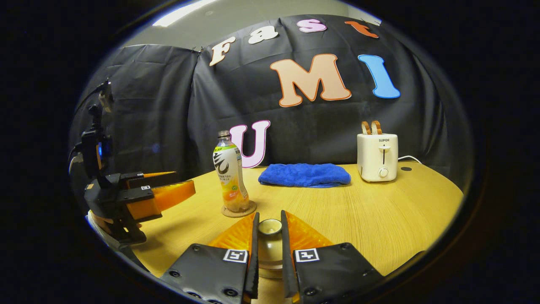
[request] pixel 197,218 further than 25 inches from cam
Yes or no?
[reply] No
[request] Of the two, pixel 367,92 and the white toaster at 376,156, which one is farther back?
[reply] Pixel 367,92
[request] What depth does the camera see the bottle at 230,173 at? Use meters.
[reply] 0.268 meters
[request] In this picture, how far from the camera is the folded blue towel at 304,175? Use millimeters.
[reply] 453 millimeters
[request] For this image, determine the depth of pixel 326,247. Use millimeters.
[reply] 64 millimeters
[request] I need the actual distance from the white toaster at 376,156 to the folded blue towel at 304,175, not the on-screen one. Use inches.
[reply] 10.0 inches
